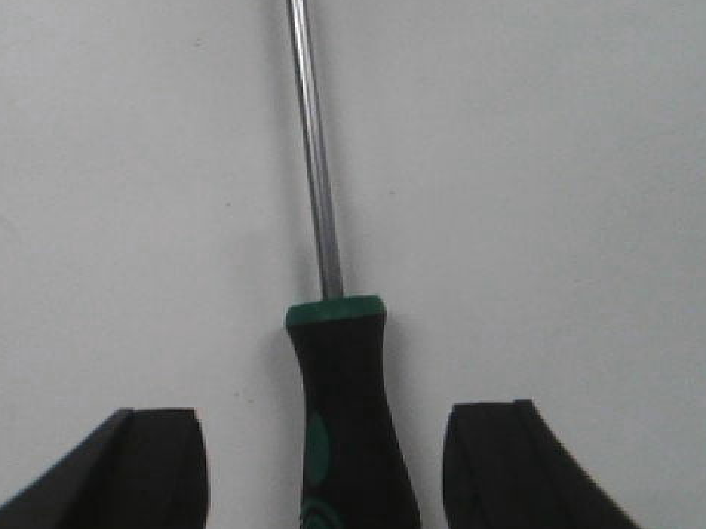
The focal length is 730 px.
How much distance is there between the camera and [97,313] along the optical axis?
8.25 inches

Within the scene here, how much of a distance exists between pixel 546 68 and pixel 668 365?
3.66 inches

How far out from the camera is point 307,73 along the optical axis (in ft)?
0.71

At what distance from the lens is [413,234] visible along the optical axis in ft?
0.70

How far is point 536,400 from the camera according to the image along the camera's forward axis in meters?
0.21

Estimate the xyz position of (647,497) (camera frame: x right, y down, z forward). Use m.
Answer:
(0.084, 0.067, 0.214)

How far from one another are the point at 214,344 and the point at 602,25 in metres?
0.15

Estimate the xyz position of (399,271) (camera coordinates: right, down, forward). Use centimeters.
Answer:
(1.4, 0.2, 21.4)

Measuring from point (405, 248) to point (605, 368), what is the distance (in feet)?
0.22

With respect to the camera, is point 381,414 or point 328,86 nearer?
point 381,414

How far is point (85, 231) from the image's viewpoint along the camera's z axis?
211mm

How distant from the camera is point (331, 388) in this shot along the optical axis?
0.598ft

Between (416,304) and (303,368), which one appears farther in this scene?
(416,304)

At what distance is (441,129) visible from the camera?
0.710 feet

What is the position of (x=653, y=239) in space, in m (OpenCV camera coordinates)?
(0.087, -0.007, 0.217)

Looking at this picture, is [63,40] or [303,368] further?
[63,40]

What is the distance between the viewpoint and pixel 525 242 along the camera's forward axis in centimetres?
21.6

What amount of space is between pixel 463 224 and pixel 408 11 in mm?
65

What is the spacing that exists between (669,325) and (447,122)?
8.7cm

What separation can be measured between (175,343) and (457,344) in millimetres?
82

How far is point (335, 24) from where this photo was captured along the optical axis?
218 mm
